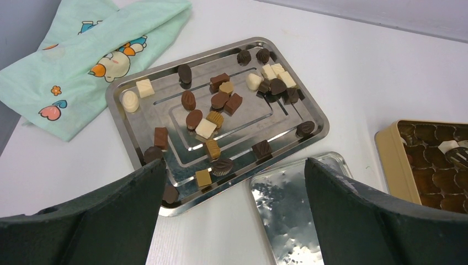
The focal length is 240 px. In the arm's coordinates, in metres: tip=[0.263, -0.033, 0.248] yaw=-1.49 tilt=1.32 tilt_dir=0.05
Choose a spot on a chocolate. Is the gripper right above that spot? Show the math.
Chocolate: pixel (233, 104)
Spot straight below the gripper: (213, 211)
Error right in the image ≈ 0.027 m
Error up in the image ≈ 0.180 m
Image right, in the arm's axes = (cos(yaw), sin(yaw)) = (cos(-1.49), sin(-1.49)) = (0.081, -0.997)
Image up, in the arm's axes = (-sin(yaw), cos(yaw)) = (0.997, 0.081)
Move = error right · image right + error up · image up = 0.027 · (0.081, -0.997) + 0.180 · (0.997, 0.081) = (0.182, -0.012) m
Goal = tip + move = (0.263, -0.033) + (0.182, -0.012) = (0.445, -0.045) m
Distance to move = √(0.182² + (-0.012)²) = 0.182 m
Lined up (within 0.02 m)? 0.182 ≥ 0.02, so no
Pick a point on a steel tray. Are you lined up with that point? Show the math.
Steel tray: pixel (265, 118)
Spot straight below the gripper: (213, 211)
Error right in the image ≈ 0.091 m
Error up in the image ≈ 0.165 m
Image right, in the arm's axes = (cos(yaw), sin(yaw)) = (cos(-1.49), sin(-1.49)) = (0.081, -0.997)
Image up, in the arm's axes = (-sin(yaw), cos(yaw)) = (0.997, 0.081)
Move = error right · image right + error up · image up = 0.091 · (0.081, -0.997) + 0.165 · (0.997, 0.081) = (0.172, -0.077) m
Goal = tip + move = (0.263, -0.033) + (0.172, -0.077) = (0.435, -0.110) m
Distance to move = √(0.172² + (-0.077)²) = 0.188 m
Lined up (within 0.02 m)? 0.188 ≥ 0.02, so no
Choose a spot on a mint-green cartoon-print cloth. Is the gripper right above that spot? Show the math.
Mint-green cartoon-print cloth: pixel (54, 84)
Spot straight below the gripper: (213, 211)
Error right in the image ≈ -0.262 m
Error up in the image ≈ 0.185 m
Image right, in the arm's axes = (cos(yaw), sin(yaw)) = (cos(-1.49), sin(-1.49)) = (0.081, -0.997)
Image up, in the arm's axes = (-sin(yaw), cos(yaw)) = (0.997, 0.081)
Move = error right · image right + error up · image up = -0.262 · (0.081, -0.997) + 0.185 · (0.997, 0.081) = (0.163, 0.276) m
Goal = tip + move = (0.263, -0.033) + (0.163, 0.276) = (0.426, 0.243) m
Distance to move = √(0.163² + 0.276²) = 0.321 m
Lined up (within 0.02 m)? 0.321 ≥ 0.02, so no
